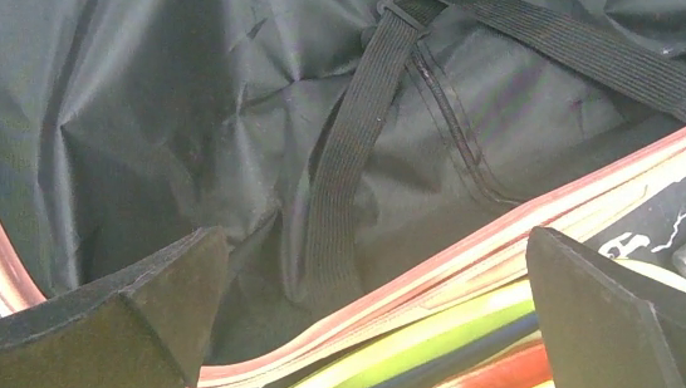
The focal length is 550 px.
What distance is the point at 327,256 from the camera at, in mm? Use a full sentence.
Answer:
The distance from the camera to the point at 327,256 is 253 mm.
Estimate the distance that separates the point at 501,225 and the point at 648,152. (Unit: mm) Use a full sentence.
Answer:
The distance from the point at 501,225 to the point at 648,152 is 66 mm.
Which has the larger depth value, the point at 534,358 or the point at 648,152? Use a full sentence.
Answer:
Of the point at 534,358 and the point at 648,152, the one with the larger depth is the point at 534,358.
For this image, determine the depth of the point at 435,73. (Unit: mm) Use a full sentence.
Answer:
From the viewpoint of this photo, the point at 435,73 is 277 mm away.
